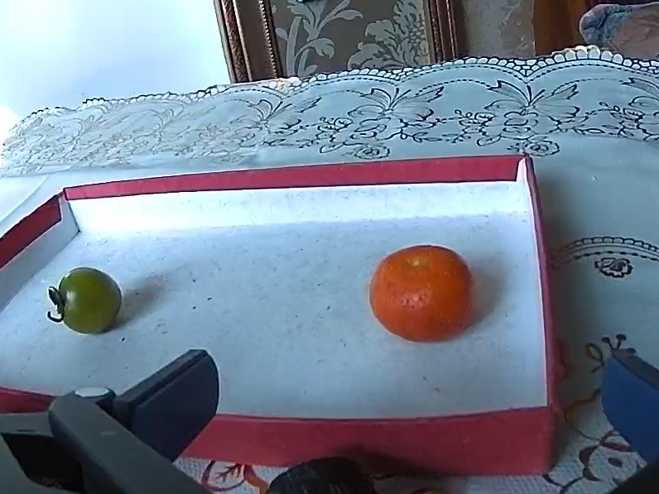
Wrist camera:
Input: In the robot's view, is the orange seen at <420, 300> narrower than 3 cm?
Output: no
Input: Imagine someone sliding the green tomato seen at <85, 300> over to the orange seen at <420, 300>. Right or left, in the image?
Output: right
